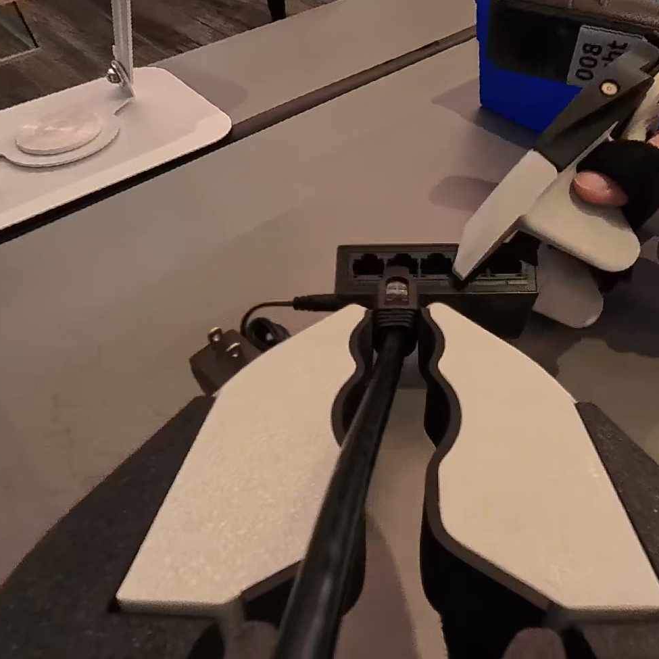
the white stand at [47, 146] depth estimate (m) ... 0.44
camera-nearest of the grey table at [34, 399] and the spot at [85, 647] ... spot at [85, 647]
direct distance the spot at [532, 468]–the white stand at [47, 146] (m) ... 0.46
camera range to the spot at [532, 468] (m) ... 0.08
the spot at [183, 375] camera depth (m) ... 0.29
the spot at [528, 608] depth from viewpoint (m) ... 0.06
